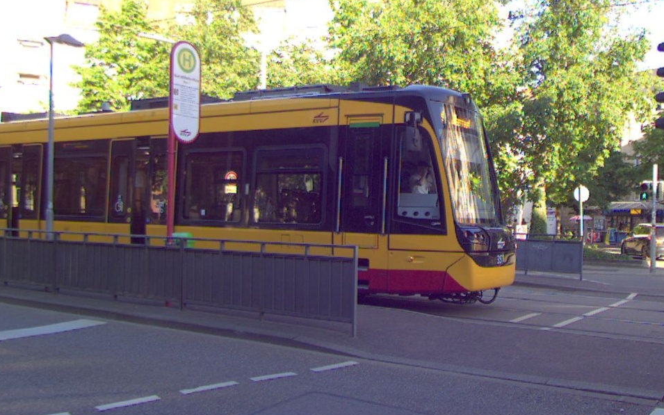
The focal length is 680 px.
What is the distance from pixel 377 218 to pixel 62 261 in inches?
195

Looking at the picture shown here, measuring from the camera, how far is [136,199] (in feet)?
54.9

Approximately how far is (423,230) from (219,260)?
9.66 feet

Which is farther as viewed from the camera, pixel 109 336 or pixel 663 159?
pixel 663 159

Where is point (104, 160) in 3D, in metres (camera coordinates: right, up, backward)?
(-4.42, 0.87, -13.88)

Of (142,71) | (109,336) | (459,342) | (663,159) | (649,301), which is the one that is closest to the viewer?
(459,342)

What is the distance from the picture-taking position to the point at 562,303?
10.9m

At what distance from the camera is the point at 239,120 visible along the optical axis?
466 inches

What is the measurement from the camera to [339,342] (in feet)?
24.1

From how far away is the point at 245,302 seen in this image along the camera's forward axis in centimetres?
875

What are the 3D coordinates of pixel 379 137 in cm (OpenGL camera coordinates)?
(72, 100, -1018)

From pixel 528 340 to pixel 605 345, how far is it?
0.81 metres

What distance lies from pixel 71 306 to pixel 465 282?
556cm

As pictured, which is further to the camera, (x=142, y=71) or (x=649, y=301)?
(x=142, y=71)

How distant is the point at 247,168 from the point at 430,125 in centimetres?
326

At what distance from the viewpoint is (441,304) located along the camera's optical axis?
10.6 metres

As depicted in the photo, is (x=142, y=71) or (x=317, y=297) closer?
(x=317, y=297)

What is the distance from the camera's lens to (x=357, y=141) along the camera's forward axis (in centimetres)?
1089

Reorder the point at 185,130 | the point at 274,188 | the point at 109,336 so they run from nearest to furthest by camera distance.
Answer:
the point at 109,336, the point at 185,130, the point at 274,188

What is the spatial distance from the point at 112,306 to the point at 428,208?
15.0 feet

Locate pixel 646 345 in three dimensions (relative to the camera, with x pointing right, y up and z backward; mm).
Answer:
(3392, -1421, -7081)

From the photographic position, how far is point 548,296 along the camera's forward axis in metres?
11.8

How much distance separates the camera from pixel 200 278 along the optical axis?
30.4 feet
